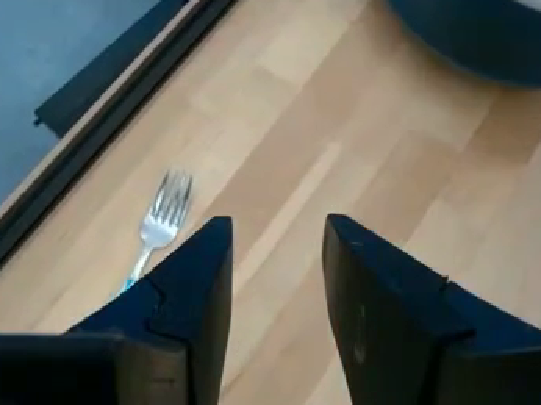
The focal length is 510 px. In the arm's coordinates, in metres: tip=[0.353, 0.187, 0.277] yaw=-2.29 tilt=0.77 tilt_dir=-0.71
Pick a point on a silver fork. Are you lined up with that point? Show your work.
Silver fork: at (169, 208)
Where the gripper would land if lowered straight down: (253, 339)
Gap right in the image ≈ -0.065 m
Gap up in the image ≈ 0.097 m
Image right, in the arm's axes = (cos(yaw), sin(yaw)) = (cos(-2.29), sin(-2.29)) = (-0.659, -0.752)
Image up, in the arm's axes = (-sin(yaw), cos(yaw)) = (0.752, -0.659)
Move = gap right * image right + gap up * image up = -0.065 * (-0.659, -0.752) + 0.097 * (0.752, -0.659) = (0.116, -0.015) m
New position = tip + move = (0.353, 0.187) + (0.116, -0.015) = (0.469, 0.172) m
Distance to move = sqrt(0.116^2 + (-0.015)^2) = 0.117 m
Lined up (within 0.02 m)? 0.117 >= 0.02, so no
